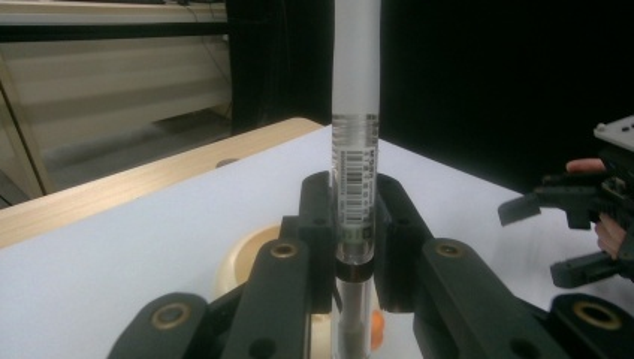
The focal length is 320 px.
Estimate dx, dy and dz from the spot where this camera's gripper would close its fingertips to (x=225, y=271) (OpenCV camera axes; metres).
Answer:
(-0.062, 0.046, 0.072)

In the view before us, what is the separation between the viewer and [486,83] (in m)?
0.665

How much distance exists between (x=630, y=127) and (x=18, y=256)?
54.3 centimetres

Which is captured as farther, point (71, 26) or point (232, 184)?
point (71, 26)

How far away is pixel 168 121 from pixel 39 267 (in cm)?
187.7

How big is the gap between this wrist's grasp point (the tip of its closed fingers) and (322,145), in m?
0.450

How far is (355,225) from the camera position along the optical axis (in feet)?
0.284

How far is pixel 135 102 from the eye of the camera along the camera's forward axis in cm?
140.9

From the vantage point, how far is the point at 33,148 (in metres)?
1.172

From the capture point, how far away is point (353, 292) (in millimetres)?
89

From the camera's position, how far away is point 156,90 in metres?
1.463

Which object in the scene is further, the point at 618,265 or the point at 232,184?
the point at 232,184

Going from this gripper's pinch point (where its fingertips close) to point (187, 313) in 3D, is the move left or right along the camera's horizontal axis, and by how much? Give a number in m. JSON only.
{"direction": "left", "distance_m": 0.033}

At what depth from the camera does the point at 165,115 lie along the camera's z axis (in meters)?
1.546

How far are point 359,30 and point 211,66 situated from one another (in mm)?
1751

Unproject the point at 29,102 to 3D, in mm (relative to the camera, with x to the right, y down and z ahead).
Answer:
(-996, -266, 1116)

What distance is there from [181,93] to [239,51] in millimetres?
396

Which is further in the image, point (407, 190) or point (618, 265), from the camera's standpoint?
point (407, 190)

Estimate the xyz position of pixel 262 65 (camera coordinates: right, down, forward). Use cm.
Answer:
(-22.6, -48.3, 137.2)

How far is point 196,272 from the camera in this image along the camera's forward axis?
298 millimetres

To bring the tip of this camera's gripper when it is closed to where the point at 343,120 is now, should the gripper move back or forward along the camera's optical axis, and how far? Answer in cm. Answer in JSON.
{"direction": "back", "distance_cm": 3.1}

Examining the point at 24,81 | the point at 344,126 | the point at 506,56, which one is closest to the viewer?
the point at 344,126

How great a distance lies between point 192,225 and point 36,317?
5.65 inches

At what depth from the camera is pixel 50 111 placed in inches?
46.20

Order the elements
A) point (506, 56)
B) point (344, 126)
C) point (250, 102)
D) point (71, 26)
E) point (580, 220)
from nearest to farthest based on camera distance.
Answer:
point (344, 126) → point (580, 220) → point (506, 56) → point (71, 26) → point (250, 102)

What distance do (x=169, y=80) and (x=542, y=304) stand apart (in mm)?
1597

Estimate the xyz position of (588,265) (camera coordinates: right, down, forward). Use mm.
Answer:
(210, 67, 247)
